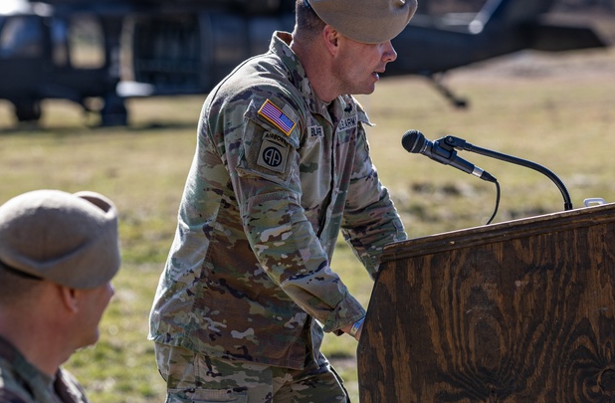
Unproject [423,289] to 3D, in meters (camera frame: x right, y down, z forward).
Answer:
(0.27, 0.20, 5.35)

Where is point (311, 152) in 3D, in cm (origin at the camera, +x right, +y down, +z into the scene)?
(1, -13, 616)

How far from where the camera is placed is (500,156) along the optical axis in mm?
6063

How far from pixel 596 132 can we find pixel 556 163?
9.17 metres

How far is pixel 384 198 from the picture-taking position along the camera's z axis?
698cm

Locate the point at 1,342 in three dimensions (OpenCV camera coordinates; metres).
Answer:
(-0.54, 0.25, 4.05)

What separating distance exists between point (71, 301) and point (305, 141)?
2035 millimetres

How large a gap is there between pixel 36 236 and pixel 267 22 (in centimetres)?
4202

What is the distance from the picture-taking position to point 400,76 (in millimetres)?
45515

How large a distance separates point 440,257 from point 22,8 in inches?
1504

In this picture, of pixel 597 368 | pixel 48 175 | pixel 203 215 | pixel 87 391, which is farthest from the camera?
pixel 48 175

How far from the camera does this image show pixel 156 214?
24.7m

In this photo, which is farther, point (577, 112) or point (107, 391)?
point (577, 112)

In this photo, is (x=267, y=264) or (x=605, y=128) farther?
(x=605, y=128)

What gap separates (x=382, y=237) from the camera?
6940 mm

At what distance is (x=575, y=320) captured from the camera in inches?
203

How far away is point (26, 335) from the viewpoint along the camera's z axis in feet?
13.4

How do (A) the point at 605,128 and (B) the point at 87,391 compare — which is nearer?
(B) the point at 87,391

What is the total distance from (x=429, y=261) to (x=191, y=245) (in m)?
1.09

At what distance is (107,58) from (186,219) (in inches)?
1551

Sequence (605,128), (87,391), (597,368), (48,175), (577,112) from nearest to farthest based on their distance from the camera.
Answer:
(597,368), (87,391), (48,175), (605,128), (577,112)

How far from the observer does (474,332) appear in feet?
17.4

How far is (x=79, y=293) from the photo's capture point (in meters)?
4.09
